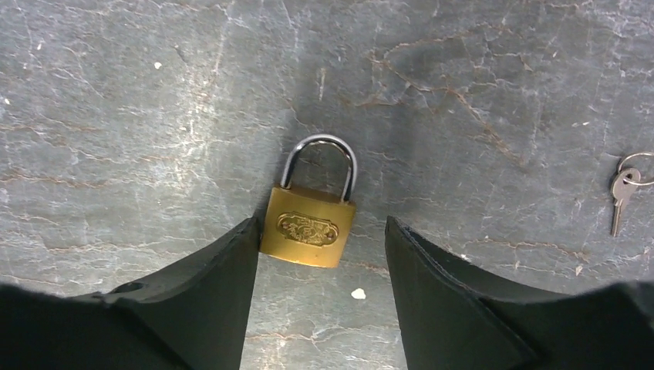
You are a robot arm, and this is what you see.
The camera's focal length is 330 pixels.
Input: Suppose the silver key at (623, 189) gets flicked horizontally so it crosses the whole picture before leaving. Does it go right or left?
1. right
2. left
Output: 2
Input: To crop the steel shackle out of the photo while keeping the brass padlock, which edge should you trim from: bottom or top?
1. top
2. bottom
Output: 1
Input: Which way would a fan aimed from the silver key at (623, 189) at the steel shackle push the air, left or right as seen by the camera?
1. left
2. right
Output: 1
